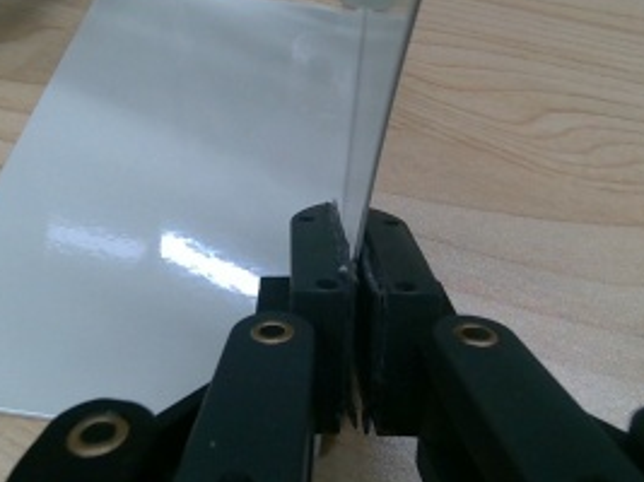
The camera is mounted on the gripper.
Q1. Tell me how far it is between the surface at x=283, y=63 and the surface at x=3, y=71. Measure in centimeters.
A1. About 8.2 centimeters, straight-line.

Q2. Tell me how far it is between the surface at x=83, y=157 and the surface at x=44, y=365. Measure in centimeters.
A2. About 5.4 centimeters, straight-line.

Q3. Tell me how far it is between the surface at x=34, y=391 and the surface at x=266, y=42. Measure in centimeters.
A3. About 11.5 centimeters, straight-line.

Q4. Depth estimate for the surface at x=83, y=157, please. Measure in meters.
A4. 0.132 meters from the camera.

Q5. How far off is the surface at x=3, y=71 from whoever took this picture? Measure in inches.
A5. About 5.8 inches.

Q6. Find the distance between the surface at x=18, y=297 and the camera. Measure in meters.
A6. 0.111 meters from the camera.

